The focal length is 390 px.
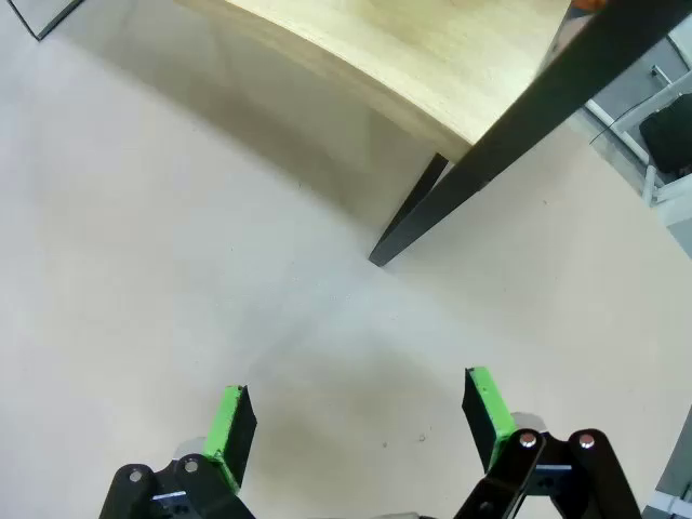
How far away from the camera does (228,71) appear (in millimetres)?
272

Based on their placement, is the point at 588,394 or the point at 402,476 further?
the point at 588,394

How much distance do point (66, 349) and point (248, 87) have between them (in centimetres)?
23.9

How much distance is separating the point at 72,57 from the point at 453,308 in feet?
1.298

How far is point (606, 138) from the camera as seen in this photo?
1.094m

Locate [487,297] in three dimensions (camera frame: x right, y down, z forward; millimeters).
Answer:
(101, 22, 268)

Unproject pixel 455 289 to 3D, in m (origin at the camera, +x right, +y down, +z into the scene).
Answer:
(0.077, 0.016, 0.266)

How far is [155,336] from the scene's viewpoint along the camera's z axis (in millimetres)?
235

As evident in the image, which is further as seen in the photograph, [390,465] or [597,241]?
[597,241]

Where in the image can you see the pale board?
(412, 43)

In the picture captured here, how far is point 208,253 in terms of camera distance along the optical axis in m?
0.248

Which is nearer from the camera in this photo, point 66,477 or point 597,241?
point 66,477

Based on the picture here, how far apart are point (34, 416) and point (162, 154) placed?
226mm

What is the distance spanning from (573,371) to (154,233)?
1.096 ft

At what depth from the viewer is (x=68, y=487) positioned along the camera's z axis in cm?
20.5

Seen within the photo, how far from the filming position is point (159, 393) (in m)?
0.229

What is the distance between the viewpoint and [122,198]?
24.6cm

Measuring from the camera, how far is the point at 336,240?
0.261m
